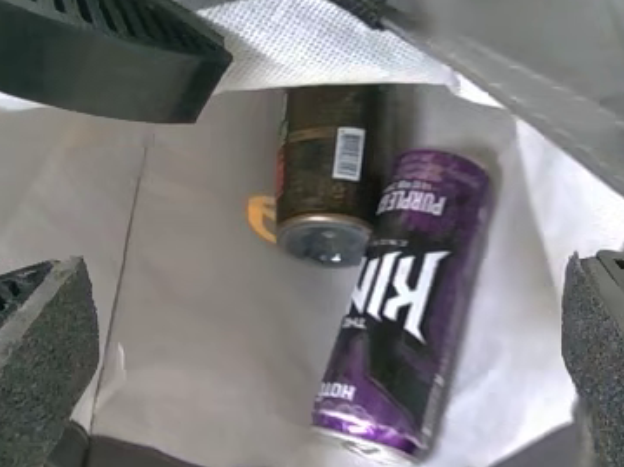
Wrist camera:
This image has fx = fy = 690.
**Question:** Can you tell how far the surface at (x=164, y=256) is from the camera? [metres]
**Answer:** About 0.34 metres.

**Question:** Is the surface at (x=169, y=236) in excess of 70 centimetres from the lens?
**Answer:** No.

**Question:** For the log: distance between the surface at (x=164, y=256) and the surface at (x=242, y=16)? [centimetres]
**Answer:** About 19 centimetres.

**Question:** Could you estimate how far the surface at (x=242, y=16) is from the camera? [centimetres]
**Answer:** About 17 centimetres.

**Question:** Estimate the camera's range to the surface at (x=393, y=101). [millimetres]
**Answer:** About 421 millimetres.

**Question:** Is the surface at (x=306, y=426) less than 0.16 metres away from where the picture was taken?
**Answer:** No.

